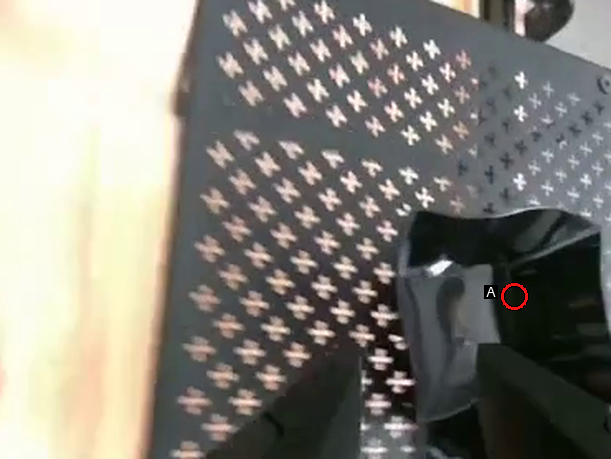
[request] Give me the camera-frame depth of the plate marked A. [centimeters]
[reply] 21.6
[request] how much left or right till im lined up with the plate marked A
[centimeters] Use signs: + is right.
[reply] +4.5
